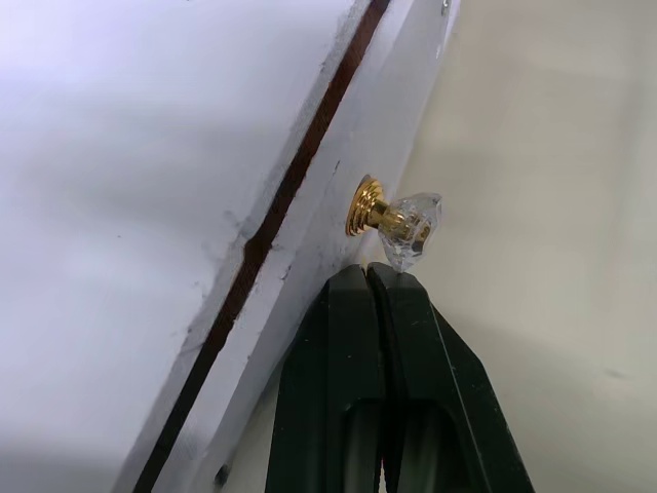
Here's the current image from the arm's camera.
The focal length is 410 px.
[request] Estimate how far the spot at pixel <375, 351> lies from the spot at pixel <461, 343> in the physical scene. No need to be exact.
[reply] The direct distance between the spot at pixel <461, 343> and the spot at pixel <375, 351> works out to 15 millimeters.
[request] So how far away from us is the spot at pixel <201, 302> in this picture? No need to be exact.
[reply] In this image, the depth of the spot at pixel <201, 302> is roughly 59 millimeters.
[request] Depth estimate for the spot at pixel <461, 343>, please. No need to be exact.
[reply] Seen from the camera, the spot at pixel <461, 343> lies at a depth of 66 millimeters.
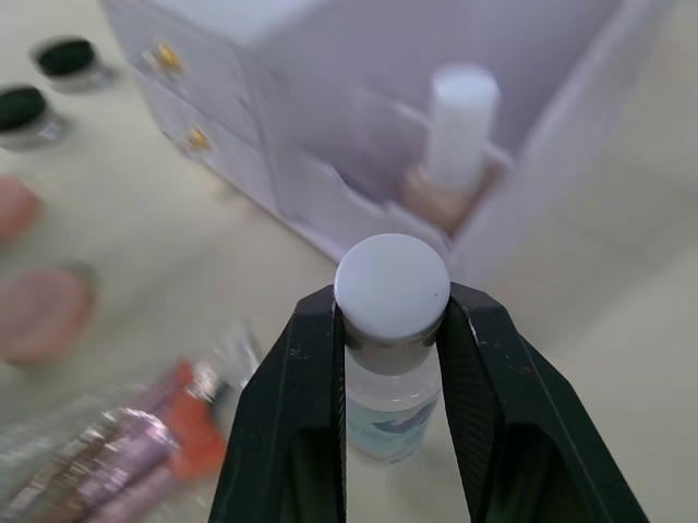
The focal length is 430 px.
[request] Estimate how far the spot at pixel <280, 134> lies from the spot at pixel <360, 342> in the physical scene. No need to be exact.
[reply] The direct distance between the spot at pixel <360, 342> and the spot at pixel <280, 134> works out to 157 millimeters.
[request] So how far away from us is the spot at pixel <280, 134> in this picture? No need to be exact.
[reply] In this image, the depth of the spot at pixel <280, 134> is roughly 216 millimeters.
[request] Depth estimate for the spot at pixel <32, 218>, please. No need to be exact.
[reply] Seen from the camera, the spot at pixel <32, 218> lies at a depth of 293 millimeters.
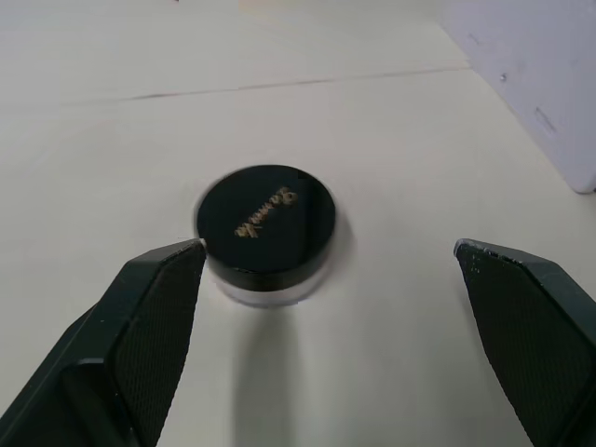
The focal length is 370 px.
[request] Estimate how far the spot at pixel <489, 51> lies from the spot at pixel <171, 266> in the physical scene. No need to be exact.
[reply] The direct distance between the spot at pixel <171, 266> and the spot at pixel <489, 51> works out to 252 millimeters.
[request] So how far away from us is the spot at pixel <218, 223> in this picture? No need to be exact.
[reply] In this image, the depth of the spot at pixel <218, 223> is roughly 135 millimeters.
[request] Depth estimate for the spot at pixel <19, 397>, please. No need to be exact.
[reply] Seen from the camera, the spot at pixel <19, 397> lies at a depth of 52 millimeters.
